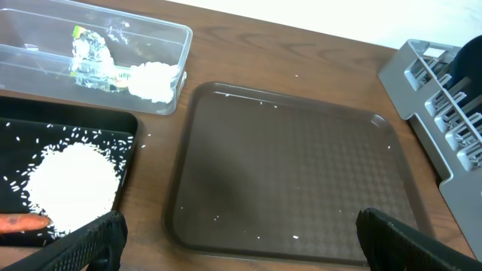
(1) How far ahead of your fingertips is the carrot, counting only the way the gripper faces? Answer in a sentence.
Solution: Along the tool axis, the carrot sits beyond the tool tip by 0.131 m.
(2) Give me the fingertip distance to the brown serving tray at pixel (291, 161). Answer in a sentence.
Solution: Measured at the fingertips, my distance to the brown serving tray is 0.329 m.
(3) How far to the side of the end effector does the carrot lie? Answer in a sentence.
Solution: The left-right offset of the carrot with respect to the end effector is 0.252 m left.
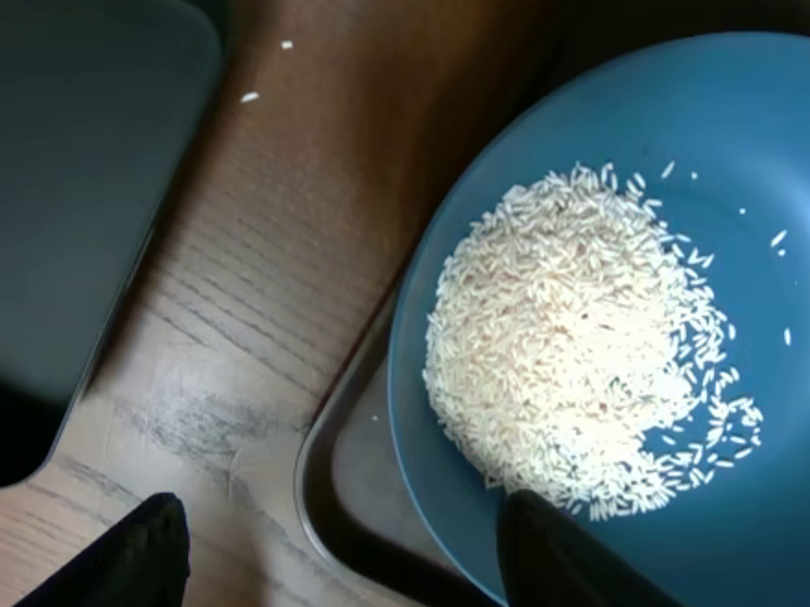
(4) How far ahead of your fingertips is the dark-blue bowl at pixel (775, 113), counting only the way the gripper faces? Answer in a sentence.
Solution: Along the tool axis, the dark-blue bowl sits beyond the tool tip by 0.134 m.
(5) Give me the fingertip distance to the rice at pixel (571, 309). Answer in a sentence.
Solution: Measured at the fingertips, my distance to the rice at pixel (571, 309) is 0.156 m.
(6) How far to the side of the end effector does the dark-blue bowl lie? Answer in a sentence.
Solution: The left-right offset of the dark-blue bowl with respect to the end effector is 0.143 m right.
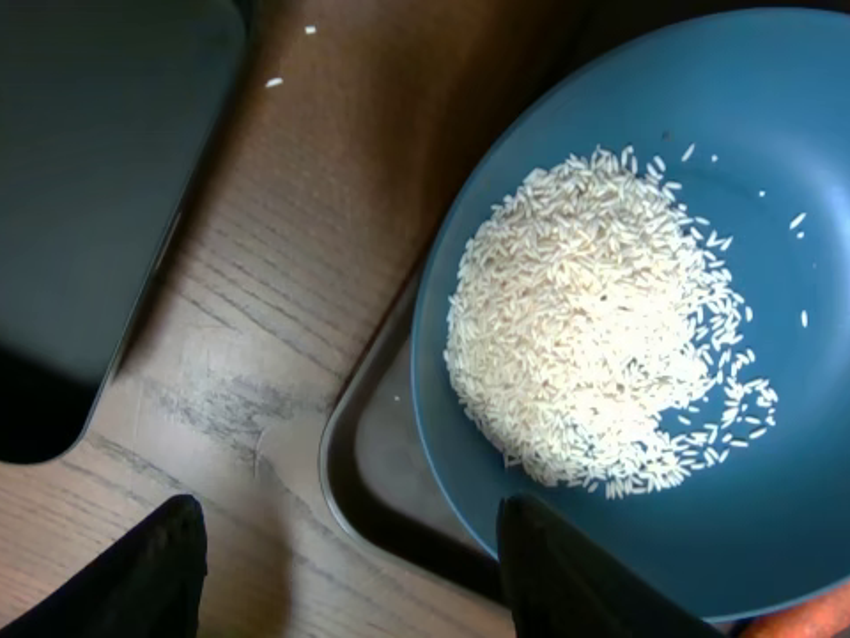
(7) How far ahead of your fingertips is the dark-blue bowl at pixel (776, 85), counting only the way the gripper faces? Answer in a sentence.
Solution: Along the tool axis, the dark-blue bowl sits beyond the tool tip by 0.131 m.
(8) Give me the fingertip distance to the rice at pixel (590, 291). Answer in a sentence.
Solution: Measured at the fingertips, my distance to the rice at pixel (590, 291) is 0.157 m.
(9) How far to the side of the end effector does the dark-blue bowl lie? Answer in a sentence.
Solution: The left-right offset of the dark-blue bowl with respect to the end effector is 0.139 m right.
